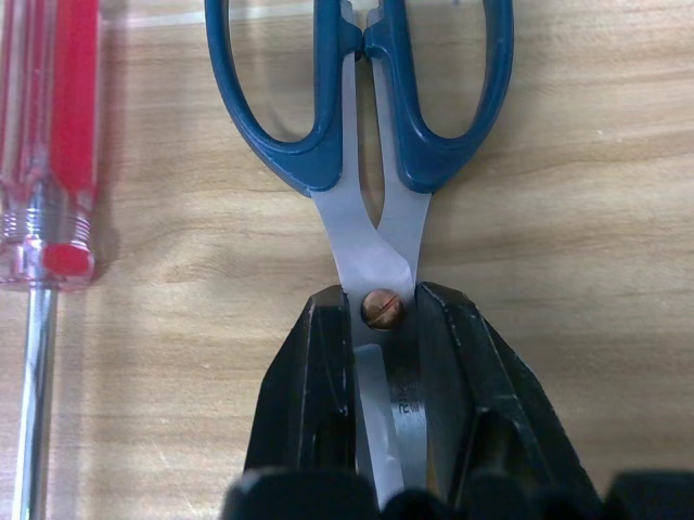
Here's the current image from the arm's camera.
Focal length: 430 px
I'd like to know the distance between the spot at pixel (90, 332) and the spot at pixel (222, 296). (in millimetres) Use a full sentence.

The spot at pixel (90, 332) and the spot at pixel (222, 296) sit about 38 mm from each other.

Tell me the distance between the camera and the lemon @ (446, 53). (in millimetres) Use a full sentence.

I don't see any lemon in this image.

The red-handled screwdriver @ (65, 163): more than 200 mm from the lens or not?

no

